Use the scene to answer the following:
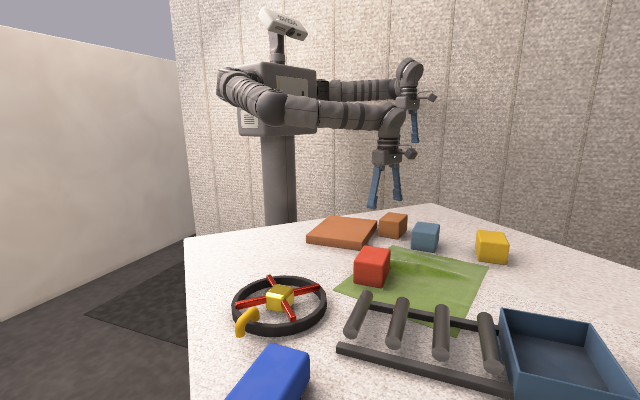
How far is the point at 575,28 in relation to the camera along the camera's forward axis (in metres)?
1.266

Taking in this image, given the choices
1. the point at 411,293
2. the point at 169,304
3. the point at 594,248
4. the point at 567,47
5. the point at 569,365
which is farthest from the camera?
the point at 169,304

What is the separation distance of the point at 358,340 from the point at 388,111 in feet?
2.026

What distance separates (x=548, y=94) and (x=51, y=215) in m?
2.782

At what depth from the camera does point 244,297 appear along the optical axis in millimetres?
679

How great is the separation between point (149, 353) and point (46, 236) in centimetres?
109.7

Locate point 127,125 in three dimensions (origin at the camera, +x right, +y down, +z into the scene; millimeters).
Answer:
(-1461, -565, 2399)

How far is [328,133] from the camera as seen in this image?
1748mm

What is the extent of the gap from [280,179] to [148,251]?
6.222ft

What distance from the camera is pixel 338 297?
2.250ft

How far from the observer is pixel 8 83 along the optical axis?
1735 millimetres

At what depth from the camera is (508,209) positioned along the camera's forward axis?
1508 millimetres

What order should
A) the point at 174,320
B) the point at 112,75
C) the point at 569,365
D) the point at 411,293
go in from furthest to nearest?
the point at 112,75 > the point at 174,320 > the point at 411,293 > the point at 569,365

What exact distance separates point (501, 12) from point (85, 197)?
262.5cm

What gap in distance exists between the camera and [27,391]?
1.329 metres

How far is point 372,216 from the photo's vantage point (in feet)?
4.098

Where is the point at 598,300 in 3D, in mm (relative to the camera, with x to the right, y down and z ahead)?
(584, 211, 663)

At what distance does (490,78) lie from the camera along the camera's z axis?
1.411m

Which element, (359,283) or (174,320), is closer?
(359,283)

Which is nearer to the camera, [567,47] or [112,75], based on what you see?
[567,47]

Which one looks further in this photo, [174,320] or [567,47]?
[174,320]

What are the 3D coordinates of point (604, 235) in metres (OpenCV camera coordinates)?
(1.253, 0.156, 1.393)

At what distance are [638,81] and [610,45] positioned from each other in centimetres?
17.7
